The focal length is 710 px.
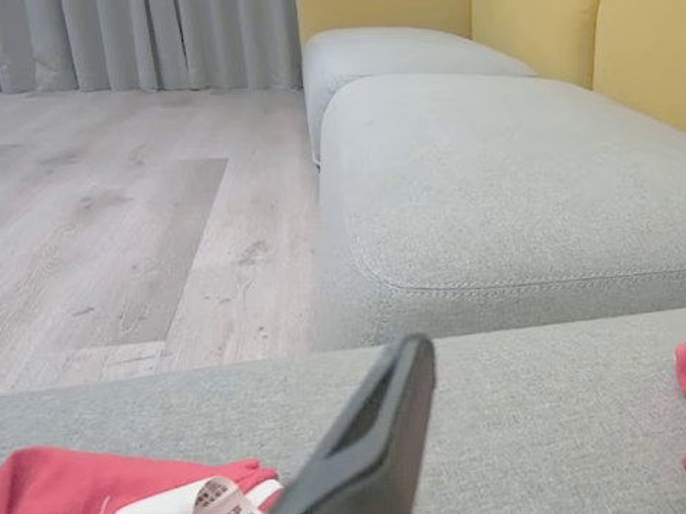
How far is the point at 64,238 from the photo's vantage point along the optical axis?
172.0cm

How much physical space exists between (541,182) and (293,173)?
1505mm

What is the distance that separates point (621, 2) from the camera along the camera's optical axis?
1377mm

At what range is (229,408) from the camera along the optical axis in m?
0.35

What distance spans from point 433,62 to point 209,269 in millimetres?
735

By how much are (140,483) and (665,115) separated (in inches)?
46.67

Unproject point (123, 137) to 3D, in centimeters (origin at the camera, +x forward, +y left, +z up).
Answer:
(263.2, 67.9, 38.4)

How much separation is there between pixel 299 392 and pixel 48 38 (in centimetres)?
347.6

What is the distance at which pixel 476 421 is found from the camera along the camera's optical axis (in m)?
0.30

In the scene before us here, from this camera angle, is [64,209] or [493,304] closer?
[493,304]

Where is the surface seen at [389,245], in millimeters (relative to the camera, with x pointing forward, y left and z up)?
(626, -41, 10)

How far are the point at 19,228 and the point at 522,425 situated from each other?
169.6 centimetres

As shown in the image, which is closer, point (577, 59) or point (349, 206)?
point (349, 206)

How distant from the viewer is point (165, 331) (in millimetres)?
1272

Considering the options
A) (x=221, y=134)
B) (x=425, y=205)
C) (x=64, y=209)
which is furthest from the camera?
(x=221, y=134)

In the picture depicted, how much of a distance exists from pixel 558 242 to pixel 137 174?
1783 mm

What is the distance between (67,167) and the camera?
7.497 feet

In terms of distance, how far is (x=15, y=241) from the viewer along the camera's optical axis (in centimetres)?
171.7

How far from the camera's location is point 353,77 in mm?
1677

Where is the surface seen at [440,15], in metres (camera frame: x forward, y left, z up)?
(2.657, -0.355, 0.892)

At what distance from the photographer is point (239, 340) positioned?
1.22 meters

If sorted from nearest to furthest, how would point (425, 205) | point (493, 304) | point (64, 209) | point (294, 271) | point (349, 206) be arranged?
point (493, 304) → point (425, 205) → point (349, 206) → point (294, 271) → point (64, 209)

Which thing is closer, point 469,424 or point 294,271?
point 469,424
